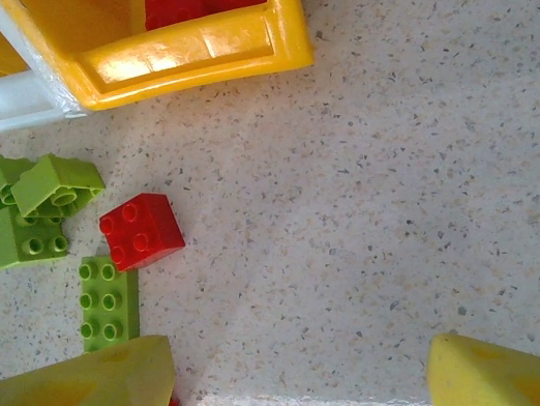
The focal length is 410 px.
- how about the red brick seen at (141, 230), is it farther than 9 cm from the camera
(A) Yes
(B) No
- A
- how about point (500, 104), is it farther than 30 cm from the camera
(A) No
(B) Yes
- A
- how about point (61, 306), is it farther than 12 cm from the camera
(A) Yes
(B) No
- A
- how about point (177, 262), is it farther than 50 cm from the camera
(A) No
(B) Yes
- A
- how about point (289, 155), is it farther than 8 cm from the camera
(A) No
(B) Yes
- B
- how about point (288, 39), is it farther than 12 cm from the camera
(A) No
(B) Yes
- B
